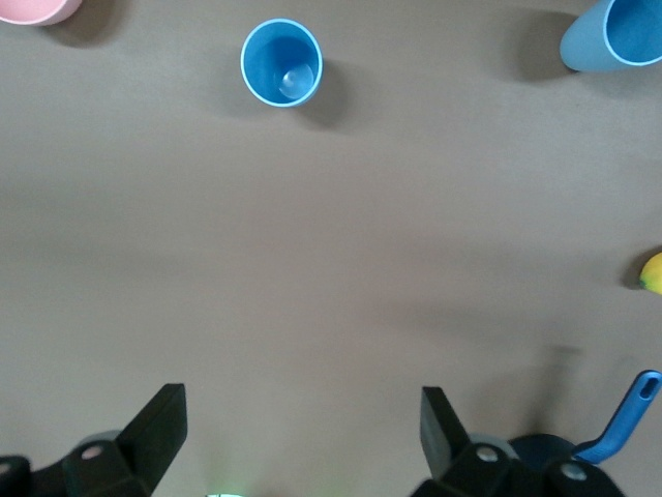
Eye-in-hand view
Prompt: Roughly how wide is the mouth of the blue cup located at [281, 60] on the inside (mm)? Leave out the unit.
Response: 71

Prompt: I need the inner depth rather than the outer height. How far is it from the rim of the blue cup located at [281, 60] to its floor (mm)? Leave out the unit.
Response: 107

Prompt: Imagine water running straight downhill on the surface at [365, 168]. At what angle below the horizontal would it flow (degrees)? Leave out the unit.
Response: 0

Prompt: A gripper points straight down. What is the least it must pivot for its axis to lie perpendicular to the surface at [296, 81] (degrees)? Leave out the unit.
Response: 4

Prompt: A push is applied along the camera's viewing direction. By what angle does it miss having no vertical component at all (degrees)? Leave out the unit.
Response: 74

